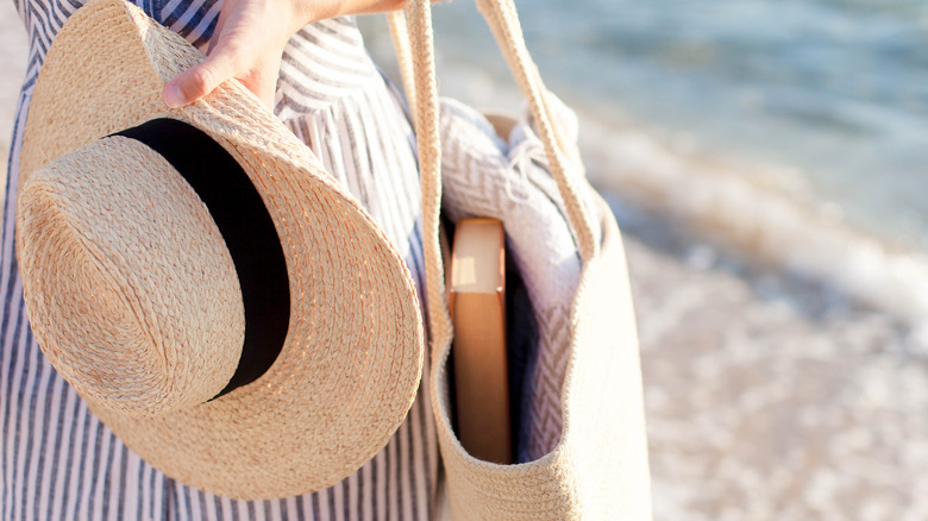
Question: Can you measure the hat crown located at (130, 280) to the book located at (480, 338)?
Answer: 249 millimeters

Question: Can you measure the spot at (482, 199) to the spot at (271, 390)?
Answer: 223 millimeters

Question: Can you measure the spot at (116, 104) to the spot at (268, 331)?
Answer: 171 millimeters

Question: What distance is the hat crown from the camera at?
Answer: 613 millimeters

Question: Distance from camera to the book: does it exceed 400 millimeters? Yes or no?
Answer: yes

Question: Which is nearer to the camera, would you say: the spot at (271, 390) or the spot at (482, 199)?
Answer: the spot at (271, 390)

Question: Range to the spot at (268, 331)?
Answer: 684 millimeters

